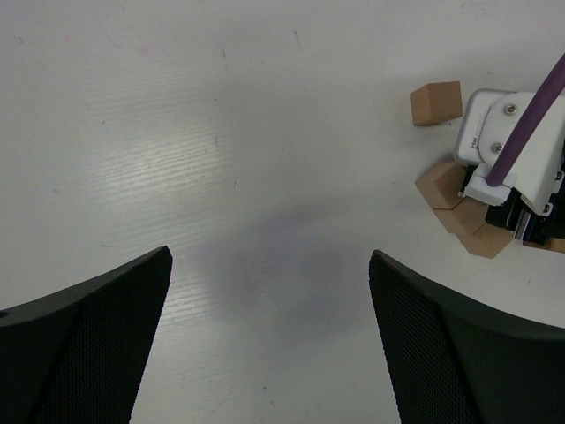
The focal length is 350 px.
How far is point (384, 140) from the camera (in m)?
0.31
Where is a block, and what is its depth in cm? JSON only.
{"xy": [436, 102], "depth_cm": 28.7}
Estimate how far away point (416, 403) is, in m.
0.10
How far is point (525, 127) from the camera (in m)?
0.16
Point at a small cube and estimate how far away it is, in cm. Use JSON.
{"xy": [491, 238], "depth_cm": 30.2}
